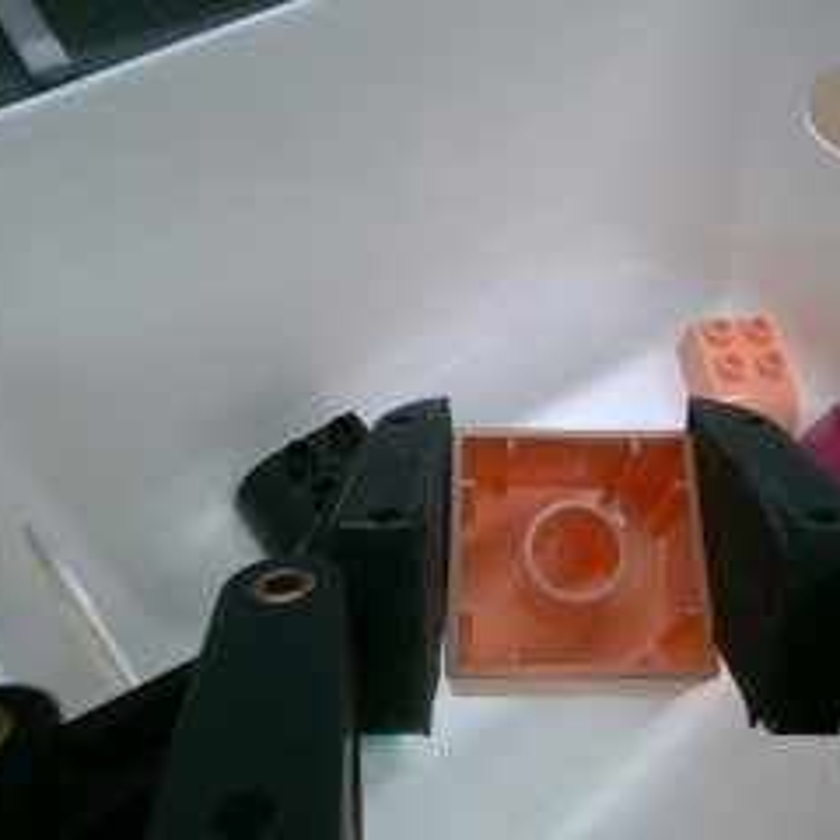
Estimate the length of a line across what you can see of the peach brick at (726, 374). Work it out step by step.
Actual span ≈ 3.7 cm
Opposite edges: (684, 374), (789, 374)
Apparent span = 789 − 684 = 105 px
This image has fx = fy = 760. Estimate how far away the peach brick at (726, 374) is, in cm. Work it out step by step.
Depth = focal length × actual span / apparent span = 760 × 3.7 / 105 = 26.8 cm
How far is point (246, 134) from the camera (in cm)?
16.9
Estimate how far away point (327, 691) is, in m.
0.06
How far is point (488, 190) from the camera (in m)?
0.24
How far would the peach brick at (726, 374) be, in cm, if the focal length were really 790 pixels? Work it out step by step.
Depth = focal length × actual span / apparent span = 790 × 3.7 / 105 = 27.8 cm
